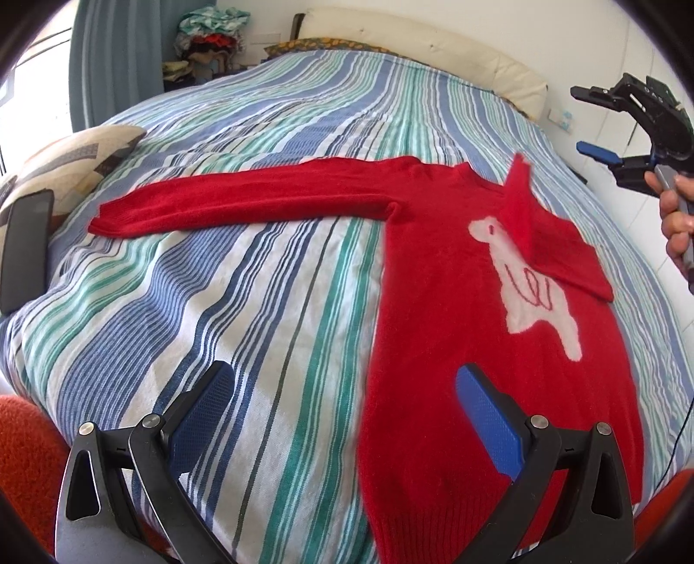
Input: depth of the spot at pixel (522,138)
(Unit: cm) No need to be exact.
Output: Relative to the camera, the spot at pixel (522,138) sits at a depth of 93 cm.
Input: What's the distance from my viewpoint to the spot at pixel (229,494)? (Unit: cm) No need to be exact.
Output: The camera is separated from the spot at pixel (229,494) by 9 cm.
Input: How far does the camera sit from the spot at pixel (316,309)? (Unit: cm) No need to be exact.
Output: The spot at pixel (316,309) appears at a camera distance of 18 cm.
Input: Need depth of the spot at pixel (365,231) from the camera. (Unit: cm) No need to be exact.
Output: The z-distance from the camera to the spot at pixel (365,231) is 23 cm.
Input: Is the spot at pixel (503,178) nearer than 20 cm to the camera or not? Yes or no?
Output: no
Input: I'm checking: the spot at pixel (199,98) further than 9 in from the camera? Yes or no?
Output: yes
